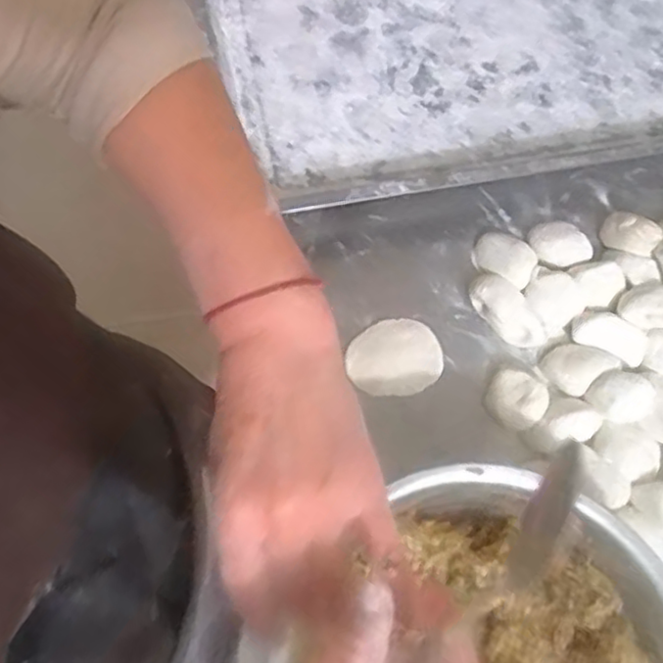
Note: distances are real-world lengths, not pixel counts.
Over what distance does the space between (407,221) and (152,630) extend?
0.375 m

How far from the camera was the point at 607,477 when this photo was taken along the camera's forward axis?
48.5 cm

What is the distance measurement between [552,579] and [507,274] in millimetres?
227

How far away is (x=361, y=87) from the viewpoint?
0.617 meters

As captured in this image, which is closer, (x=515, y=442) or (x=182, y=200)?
(x=182, y=200)

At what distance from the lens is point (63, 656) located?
0.887 ft

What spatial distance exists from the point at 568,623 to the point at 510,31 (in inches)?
21.02

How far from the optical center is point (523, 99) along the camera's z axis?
0.625m

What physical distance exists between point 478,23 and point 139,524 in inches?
23.14

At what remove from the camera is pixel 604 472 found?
1.586 feet

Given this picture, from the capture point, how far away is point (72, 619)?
27.4cm

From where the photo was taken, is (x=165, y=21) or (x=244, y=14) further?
(x=244, y=14)

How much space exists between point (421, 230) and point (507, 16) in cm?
27.9

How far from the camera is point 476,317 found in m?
0.545

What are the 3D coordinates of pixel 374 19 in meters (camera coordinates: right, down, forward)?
(0.043, -0.314, 0.644)

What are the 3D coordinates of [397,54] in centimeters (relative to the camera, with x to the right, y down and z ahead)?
(6.5, -27.5, 63.8)

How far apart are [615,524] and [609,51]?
0.478 meters

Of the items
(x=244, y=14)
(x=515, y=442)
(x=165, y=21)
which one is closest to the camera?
(x=165, y=21)

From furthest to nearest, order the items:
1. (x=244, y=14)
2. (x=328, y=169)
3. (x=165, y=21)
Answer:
(x=244, y=14)
(x=328, y=169)
(x=165, y=21)

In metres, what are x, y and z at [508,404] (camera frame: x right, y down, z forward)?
(0.132, 0.053, 0.505)

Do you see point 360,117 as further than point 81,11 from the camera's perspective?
Yes

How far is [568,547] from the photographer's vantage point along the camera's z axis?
44.9 centimetres

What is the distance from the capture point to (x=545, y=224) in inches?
22.28
